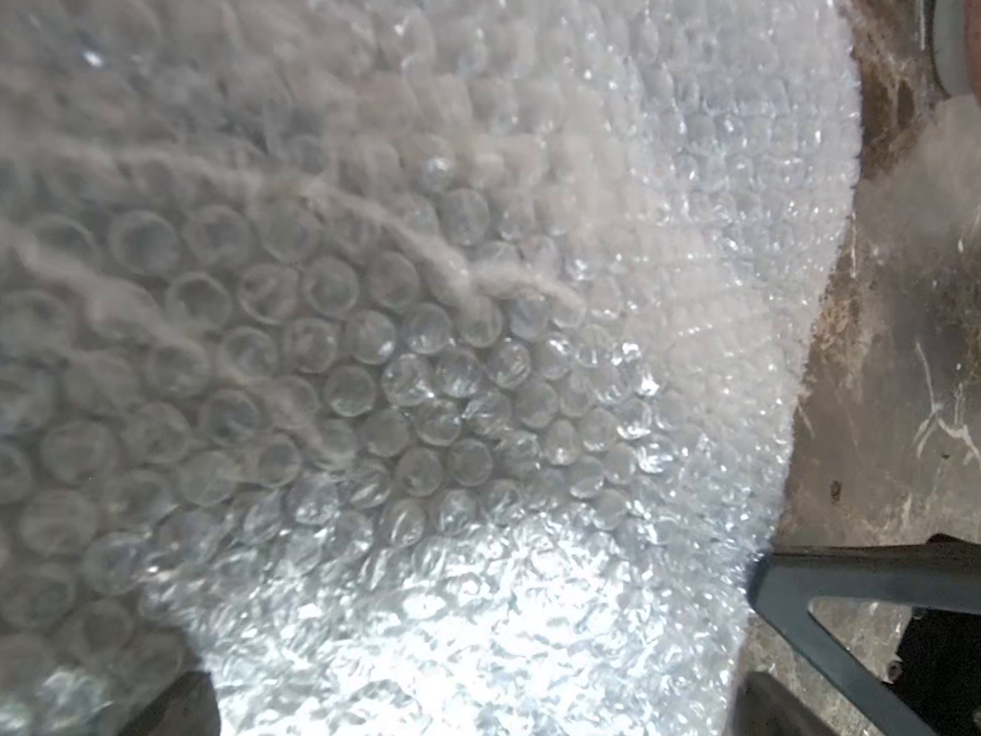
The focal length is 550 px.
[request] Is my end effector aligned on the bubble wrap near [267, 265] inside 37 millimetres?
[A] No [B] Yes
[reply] [A]
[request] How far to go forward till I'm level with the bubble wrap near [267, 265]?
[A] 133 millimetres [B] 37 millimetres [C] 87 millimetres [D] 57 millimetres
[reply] [B]
